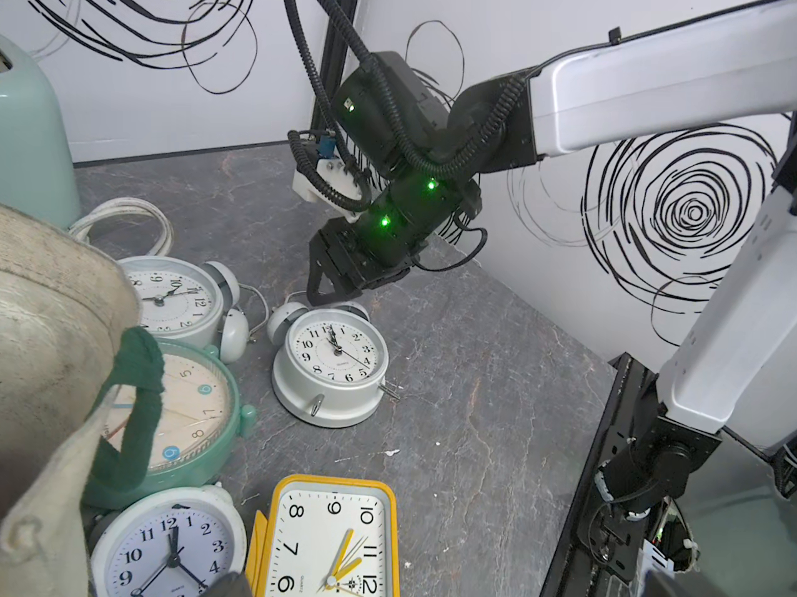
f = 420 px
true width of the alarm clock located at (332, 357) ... 11.1 cm.
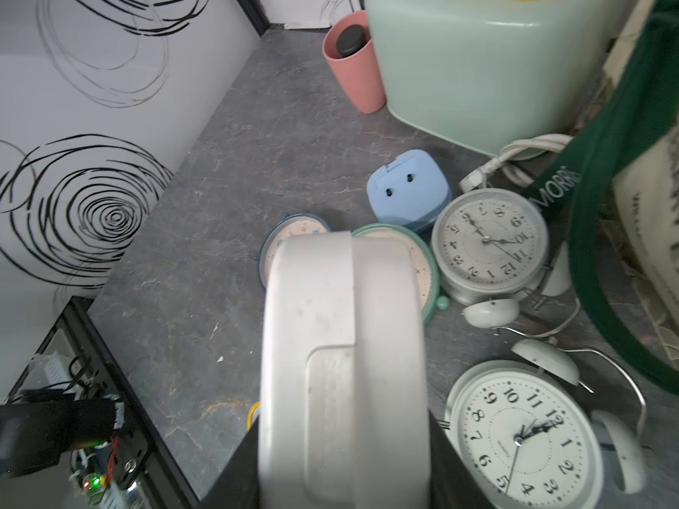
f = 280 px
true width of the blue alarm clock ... 9.0 cm.
